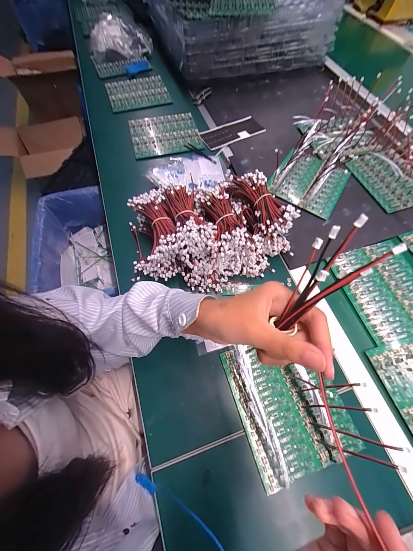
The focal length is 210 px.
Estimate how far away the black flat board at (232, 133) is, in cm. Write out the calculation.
Edge pixels: (204, 143), (260, 124)
True size ≈ 18.7 cm
Apparent size = √((260 - 204)² + (143 - 124)²) = 59 px
Depth = focal length · true size / apparent size = 210 · 18.7 / 59 = 66.6 cm
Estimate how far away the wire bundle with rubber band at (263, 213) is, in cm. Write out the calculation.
Edge pixels: (241, 176), (290, 252)
True size ≈ 19.6 cm
Apparent size = √((290 - 241)² + (252 - 176)²) = 90 px
Depth = focal length · true size / apparent size = 210 · 19.6 / 90 = 45.7 cm
